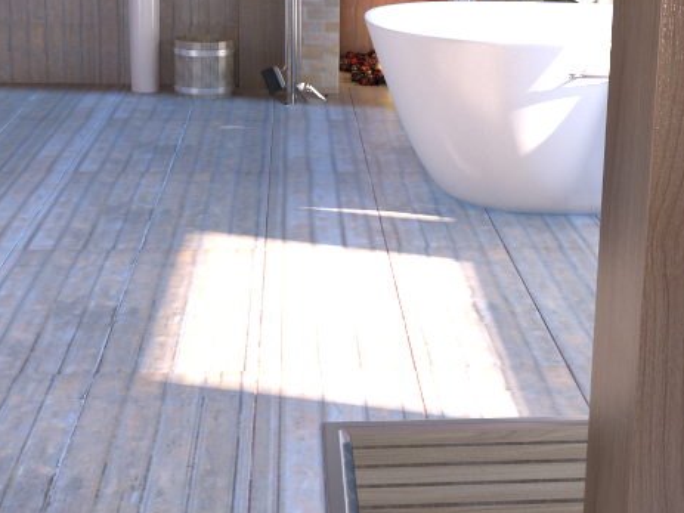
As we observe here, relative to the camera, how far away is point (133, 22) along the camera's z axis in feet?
21.8

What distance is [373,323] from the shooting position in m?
3.62

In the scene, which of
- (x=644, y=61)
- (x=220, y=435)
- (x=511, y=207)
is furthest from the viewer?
(x=511, y=207)

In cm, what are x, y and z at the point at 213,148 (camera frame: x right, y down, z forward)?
(-54, -46, 558)

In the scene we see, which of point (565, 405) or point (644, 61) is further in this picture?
point (565, 405)

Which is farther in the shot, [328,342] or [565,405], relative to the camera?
[328,342]

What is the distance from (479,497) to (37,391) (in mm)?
1130

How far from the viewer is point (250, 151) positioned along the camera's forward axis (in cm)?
554

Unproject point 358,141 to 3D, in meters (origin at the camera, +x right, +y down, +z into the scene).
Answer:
(0.07, -0.51, 5.75)

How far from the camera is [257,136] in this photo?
19.1 ft

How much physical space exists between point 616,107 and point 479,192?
2.90m

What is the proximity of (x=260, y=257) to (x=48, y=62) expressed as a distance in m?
3.21

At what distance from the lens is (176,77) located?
6.65 metres

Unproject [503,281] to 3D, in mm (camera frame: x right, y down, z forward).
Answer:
(487, 76, 3957)

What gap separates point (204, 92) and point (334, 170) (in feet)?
5.16

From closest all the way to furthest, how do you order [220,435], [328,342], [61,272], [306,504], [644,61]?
[644,61]
[306,504]
[220,435]
[328,342]
[61,272]

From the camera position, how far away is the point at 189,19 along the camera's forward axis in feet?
22.6

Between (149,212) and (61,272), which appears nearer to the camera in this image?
(61,272)

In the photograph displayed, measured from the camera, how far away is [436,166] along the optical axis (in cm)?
469

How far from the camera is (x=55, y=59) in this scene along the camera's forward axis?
6925mm

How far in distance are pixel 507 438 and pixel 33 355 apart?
1242 mm

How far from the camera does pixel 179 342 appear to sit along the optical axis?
3488 millimetres

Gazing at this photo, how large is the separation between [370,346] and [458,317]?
13.1 inches
